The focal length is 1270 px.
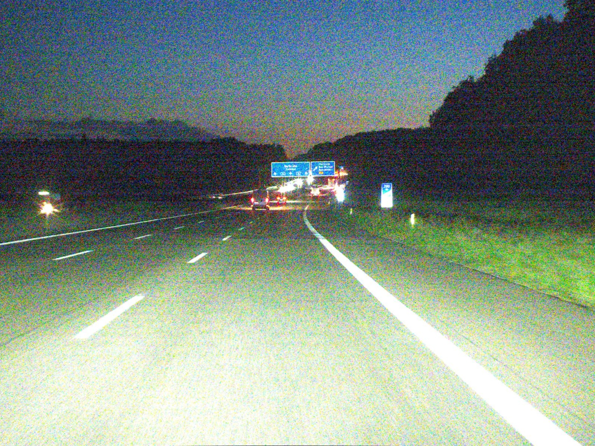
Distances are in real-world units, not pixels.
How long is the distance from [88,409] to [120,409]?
27 cm

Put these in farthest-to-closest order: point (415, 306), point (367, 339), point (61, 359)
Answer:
point (415, 306) > point (367, 339) > point (61, 359)

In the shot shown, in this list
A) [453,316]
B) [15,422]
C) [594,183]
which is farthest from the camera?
[594,183]

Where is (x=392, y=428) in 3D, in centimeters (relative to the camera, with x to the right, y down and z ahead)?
(66, 142, 889)

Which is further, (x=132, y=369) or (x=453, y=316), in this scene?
(x=453, y=316)

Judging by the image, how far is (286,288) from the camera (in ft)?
76.3

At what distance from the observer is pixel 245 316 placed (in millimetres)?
17386

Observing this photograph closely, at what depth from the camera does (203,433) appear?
337 inches

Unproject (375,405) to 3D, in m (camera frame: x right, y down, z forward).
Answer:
(0.61, 1.41, 9.89)

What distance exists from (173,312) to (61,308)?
1646 millimetres

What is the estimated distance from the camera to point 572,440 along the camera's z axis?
8.47 meters

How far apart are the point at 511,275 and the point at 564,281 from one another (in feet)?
11.3

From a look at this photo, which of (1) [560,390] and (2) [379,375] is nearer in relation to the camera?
(1) [560,390]

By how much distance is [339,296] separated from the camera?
21.7 meters

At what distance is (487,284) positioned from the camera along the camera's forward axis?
24.9m

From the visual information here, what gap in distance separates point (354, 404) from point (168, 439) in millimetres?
1849

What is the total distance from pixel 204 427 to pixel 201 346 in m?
4.91

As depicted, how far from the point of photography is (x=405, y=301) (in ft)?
66.7

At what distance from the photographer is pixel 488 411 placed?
31.8 ft

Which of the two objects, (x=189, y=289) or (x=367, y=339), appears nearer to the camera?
(x=367, y=339)

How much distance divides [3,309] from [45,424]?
937cm

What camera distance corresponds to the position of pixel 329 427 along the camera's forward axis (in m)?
8.89

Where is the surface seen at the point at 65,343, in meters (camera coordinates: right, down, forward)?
(-2.51, 1.30, 13.77)
